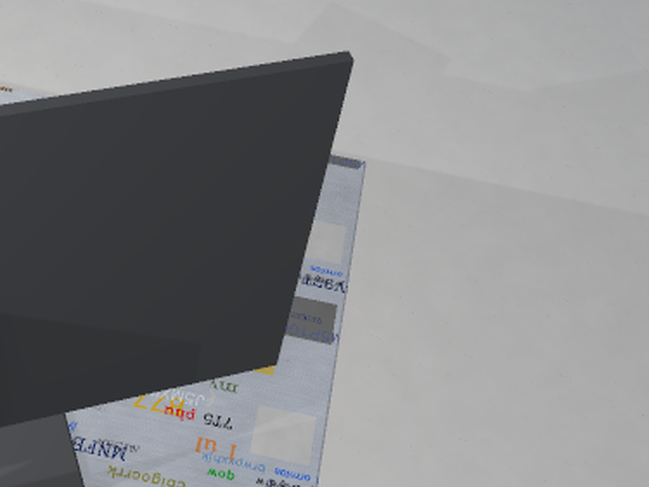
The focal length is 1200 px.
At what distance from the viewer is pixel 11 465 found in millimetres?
951

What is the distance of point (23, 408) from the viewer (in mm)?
842

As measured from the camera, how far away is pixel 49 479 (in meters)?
0.950

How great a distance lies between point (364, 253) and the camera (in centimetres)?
204.5

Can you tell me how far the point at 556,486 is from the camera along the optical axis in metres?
1.837

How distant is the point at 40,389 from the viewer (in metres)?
0.830
